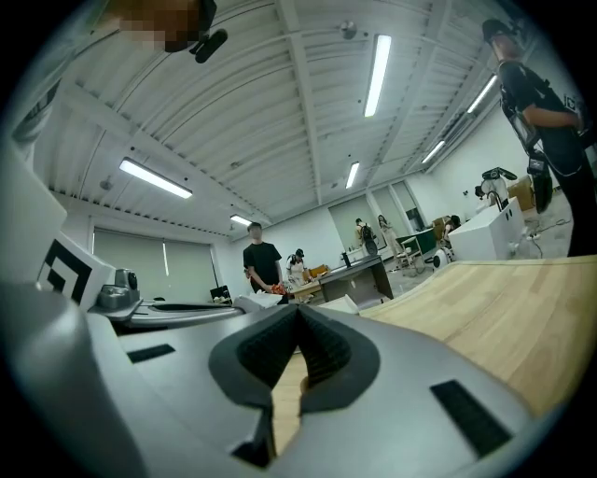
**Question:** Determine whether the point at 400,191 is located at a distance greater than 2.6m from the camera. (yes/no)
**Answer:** Yes

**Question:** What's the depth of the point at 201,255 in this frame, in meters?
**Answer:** 3.90

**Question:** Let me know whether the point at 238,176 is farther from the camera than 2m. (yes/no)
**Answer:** Yes

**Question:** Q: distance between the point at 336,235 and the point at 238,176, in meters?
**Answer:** 3.28

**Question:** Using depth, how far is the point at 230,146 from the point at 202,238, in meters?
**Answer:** 3.24

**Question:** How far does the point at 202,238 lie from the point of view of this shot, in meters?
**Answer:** 3.94

